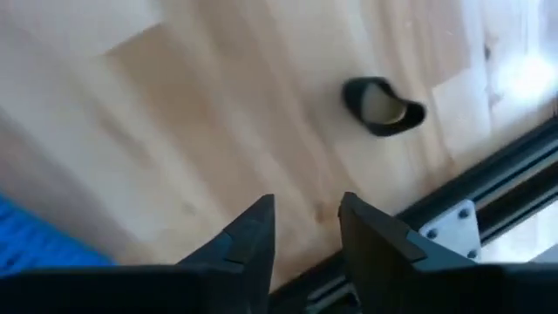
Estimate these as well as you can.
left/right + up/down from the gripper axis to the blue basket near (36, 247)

Shift 13.4 centimetres left and 3.5 centimetres down.

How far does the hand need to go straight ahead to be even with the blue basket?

Around 1.8 centimetres forward.

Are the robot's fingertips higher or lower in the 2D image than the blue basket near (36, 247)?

In the 2D image, the robot's fingertips appear higher than the blue basket near (36, 247).

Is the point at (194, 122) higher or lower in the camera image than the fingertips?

In the camera image, the point at (194, 122) appears higher than the fingertips.

